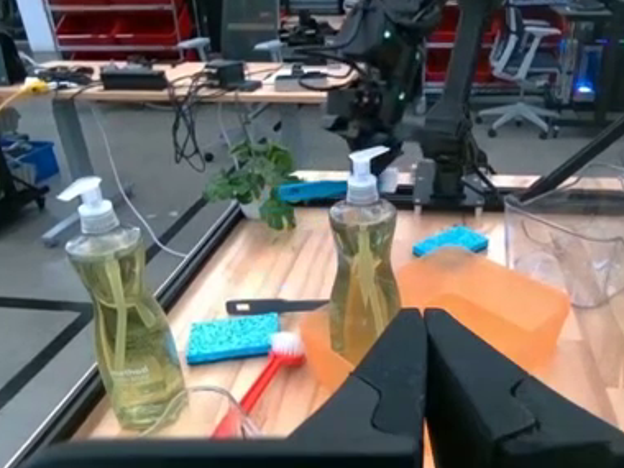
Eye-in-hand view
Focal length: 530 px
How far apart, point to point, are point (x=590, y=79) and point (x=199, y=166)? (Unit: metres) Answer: 2.86
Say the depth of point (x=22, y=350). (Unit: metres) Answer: 2.07
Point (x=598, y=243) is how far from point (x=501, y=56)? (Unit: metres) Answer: 3.72
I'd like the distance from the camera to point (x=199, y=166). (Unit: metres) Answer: 3.61
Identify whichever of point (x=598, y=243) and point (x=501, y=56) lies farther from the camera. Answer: point (x=501, y=56)
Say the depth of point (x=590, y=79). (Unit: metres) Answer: 3.70
